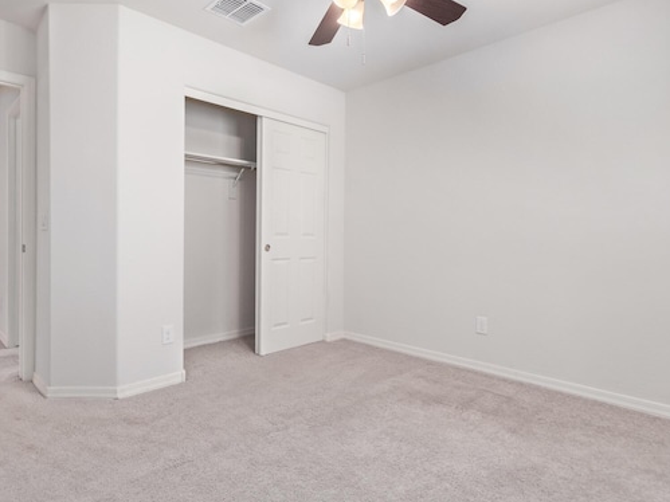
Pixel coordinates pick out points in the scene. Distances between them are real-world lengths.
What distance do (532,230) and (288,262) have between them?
6.51 ft

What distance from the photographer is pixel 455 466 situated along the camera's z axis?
2.07 metres

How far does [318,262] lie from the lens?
4224 mm

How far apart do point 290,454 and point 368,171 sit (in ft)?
9.07

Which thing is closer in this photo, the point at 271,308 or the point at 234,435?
the point at 234,435

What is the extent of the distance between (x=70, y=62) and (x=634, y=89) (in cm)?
355

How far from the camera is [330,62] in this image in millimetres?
3602

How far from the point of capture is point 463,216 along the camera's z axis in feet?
11.7

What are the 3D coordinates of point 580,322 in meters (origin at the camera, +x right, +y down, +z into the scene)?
(1.63, 0.48, 3.04)

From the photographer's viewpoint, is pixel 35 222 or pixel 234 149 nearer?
pixel 35 222

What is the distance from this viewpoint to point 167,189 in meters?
2.95

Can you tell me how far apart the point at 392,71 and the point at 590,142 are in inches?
66.5

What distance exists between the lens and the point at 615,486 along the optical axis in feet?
6.50

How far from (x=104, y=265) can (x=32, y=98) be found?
1308mm

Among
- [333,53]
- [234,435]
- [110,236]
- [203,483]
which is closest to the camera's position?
[203,483]

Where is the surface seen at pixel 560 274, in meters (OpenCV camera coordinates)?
(1.54, 0.16, 3.11)

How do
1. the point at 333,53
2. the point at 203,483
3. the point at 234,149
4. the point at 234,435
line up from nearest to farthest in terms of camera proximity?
the point at 203,483 < the point at 234,435 < the point at 333,53 < the point at 234,149

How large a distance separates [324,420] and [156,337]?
130 centimetres

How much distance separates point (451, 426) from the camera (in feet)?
8.18

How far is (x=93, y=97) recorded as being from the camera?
2632 millimetres

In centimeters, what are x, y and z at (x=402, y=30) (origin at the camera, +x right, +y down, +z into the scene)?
(47, -156, 305)

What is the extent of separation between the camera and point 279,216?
12.5 feet

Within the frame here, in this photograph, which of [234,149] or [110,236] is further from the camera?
[234,149]
